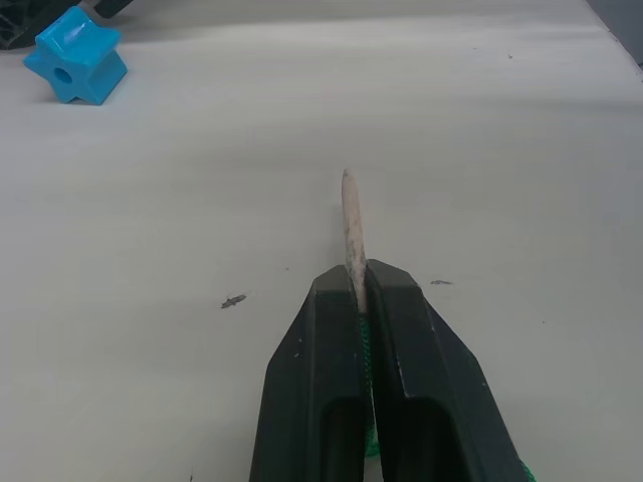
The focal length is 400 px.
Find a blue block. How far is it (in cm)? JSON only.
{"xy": [74, 57], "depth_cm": 16.5}
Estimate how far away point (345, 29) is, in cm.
20.5
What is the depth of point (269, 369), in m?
0.067
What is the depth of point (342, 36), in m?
0.201
